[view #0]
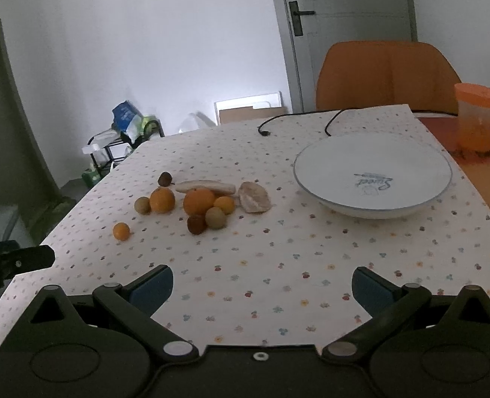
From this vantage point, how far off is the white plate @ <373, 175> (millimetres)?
354 mm.
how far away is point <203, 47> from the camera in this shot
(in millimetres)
1646 mm.
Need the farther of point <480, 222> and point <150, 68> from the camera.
Point <150, 68>.
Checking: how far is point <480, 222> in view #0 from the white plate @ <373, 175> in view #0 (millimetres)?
161 mm.
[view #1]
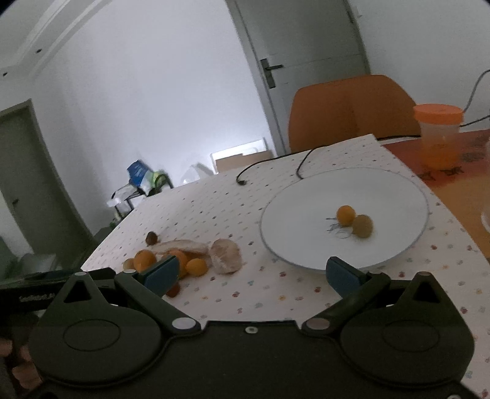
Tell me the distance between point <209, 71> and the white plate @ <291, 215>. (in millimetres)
1610 mm.
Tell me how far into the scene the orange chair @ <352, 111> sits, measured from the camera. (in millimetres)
668 mm.
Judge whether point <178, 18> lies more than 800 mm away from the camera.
Yes.
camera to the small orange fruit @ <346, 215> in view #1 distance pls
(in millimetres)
260 mm.
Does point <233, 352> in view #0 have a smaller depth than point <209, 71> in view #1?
Yes.
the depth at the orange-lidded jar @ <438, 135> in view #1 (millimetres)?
272 mm.
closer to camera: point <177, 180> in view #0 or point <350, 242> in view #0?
Point <350, 242> in view #0.
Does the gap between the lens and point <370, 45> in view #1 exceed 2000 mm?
No.
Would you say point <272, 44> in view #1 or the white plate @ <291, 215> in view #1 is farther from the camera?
Point <272, 44> in view #1.
